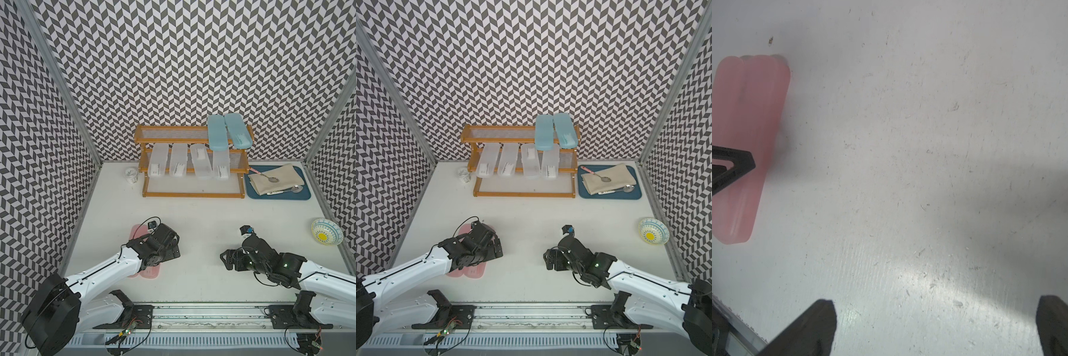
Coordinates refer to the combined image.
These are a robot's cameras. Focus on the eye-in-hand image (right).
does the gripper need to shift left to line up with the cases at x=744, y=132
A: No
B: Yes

B

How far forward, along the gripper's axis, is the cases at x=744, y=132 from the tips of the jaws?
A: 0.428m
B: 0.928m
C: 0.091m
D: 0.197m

D

